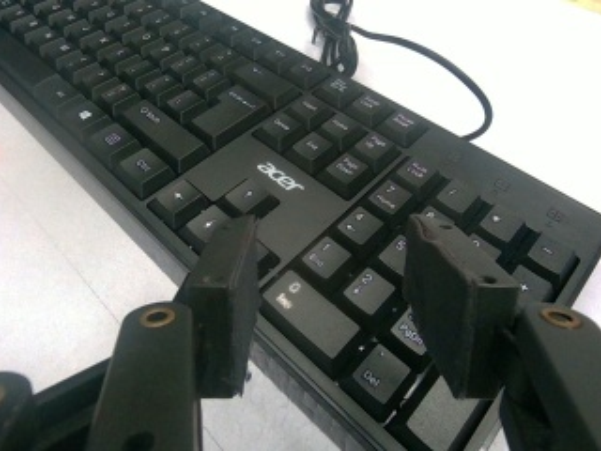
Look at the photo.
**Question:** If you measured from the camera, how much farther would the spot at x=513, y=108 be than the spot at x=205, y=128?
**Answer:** That's about 5.5 cm.

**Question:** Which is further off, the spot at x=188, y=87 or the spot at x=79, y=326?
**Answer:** The farther one is the spot at x=188, y=87.

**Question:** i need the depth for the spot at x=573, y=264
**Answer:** 14.6 cm, roughly.

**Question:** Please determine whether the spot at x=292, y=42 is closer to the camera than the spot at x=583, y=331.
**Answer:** No.

